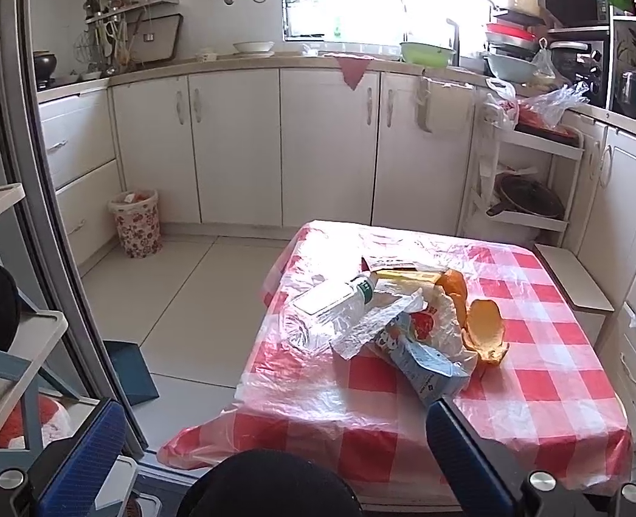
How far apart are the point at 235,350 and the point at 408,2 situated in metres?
1.843

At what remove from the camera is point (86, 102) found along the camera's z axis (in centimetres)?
116.0

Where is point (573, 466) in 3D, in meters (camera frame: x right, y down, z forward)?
(0.311, 0.227, 0.311)

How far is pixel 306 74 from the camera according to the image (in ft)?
4.150

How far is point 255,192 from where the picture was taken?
1514mm

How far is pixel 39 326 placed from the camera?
1.104 feet

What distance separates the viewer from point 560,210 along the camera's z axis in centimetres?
120.1

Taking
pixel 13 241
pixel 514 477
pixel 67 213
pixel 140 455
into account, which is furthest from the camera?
pixel 67 213

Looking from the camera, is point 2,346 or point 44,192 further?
point 44,192

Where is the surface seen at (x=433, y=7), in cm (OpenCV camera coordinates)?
(63.7, -131.4, 156.8)

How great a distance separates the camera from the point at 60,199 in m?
1.097

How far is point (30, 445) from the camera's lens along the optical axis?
261 mm

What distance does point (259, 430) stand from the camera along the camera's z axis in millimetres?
345

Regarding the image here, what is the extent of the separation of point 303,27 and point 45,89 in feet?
4.157

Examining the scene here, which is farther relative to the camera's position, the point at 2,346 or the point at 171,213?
the point at 171,213

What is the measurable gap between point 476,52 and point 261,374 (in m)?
1.863

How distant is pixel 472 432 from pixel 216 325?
3.650 ft
